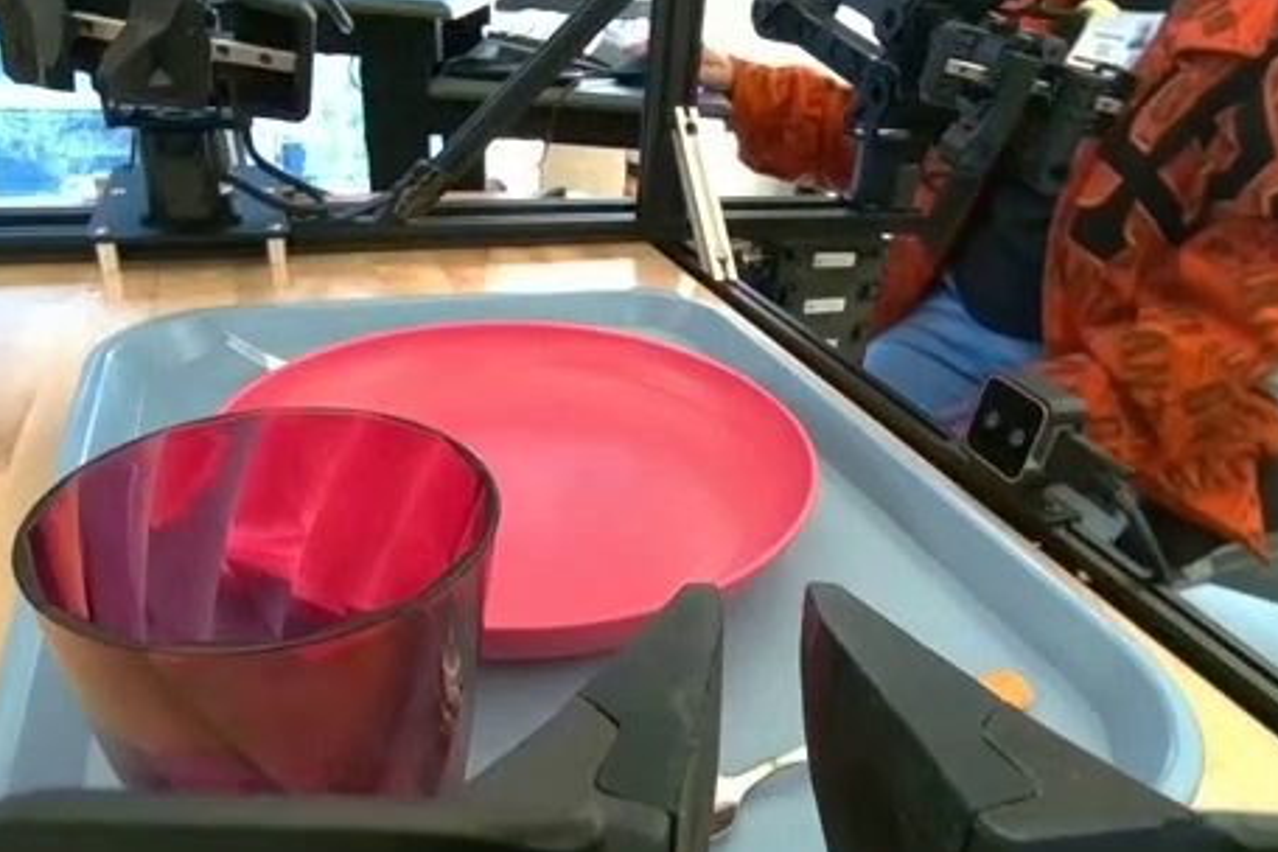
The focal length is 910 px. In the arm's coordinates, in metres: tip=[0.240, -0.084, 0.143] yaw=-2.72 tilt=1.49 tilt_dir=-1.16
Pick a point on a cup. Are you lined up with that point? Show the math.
Cup: pixel (256, 553)
Where the gripper would land, going straight down: below the picture
Gap right in the picture ≈ -0.115 m
Gap up in the picture ≈ 0.117 m
Picture right, in the arm's axes = (cos(yaw), sin(yaw)) = (cos(-2.72), sin(-2.72)) = (-0.912, -0.409)
Picture up, in the arm's axes = (-sin(yaw), cos(yaw)) = (0.409, -0.912)
Move = gap right · picture right + gap up · picture up = -0.115 · (-0.912, -0.409) + 0.117 · (0.409, -0.912) = (0.153, -0.060) m
Target = tip + move = (0.240, -0.084) + (0.153, -0.060) = (0.393, -0.144) m
Distance to move = √(0.153² + (-0.060)²) = 0.164 m
Lined up (within 0.02 m)? 0.164 ≥ 0.02, so no
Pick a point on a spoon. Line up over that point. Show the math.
Spoon: pixel (760, 774)
Where the gripper would land, going straight down: below the picture
Gap right in the picture ≈ 0.035 m
Gap up in the picture ≈ 0.142 m
Picture right, in the arm's axes = (cos(yaw), sin(yaw)) = (cos(-2.72), sin(-2.72)) = (-0.912, -0.409)
Picture up, in the arm's axes = (-sin(yaw), cos(yaw)) = (0.409, -0.912)
Move = gap right · picture right + gap up · picture up = 0.035 · (-0.912, -0.409) + 0.142 · (0.409, -0.912) = (0.026, -0.144) m
Target = tip + move = (0.240, -0.084) + (0.026, -0.144) = (0.266, -0.228) m
Distance to move = √(0.026² + (-0.144)²) = 0.146 m
Lined up to begin with (within 0.02 m)? 0.146 ≥ 0.02, so no
